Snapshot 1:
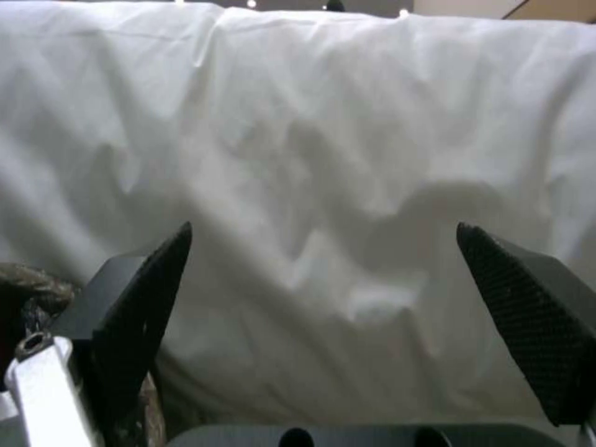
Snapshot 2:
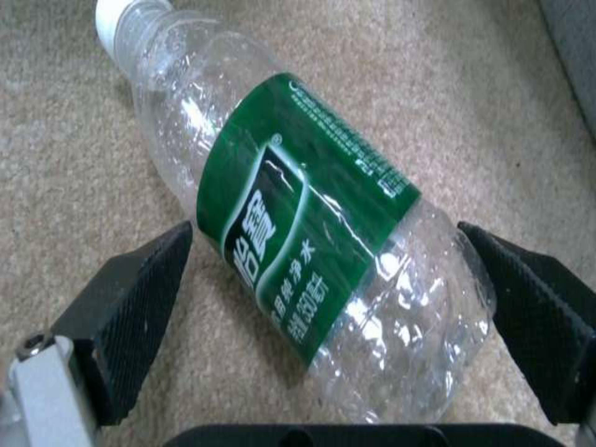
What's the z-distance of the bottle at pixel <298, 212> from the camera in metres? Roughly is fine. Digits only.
0.09
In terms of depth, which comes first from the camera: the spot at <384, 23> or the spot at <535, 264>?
spot at <535, 264>
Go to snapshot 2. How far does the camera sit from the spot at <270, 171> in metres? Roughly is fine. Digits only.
0.10
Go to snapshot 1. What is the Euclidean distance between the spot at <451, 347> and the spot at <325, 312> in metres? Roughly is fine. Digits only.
0.09
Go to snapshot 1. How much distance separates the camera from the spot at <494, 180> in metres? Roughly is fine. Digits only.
0.21
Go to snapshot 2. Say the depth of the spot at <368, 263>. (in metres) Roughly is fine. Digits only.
0.09
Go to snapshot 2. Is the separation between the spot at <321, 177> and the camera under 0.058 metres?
No
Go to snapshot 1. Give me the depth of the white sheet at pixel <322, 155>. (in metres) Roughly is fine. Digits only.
0.22
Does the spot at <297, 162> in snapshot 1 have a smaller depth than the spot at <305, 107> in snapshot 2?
No
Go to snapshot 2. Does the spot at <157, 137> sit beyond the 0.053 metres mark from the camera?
Yes
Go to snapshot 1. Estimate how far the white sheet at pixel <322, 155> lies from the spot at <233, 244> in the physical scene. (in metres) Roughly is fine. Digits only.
0.08
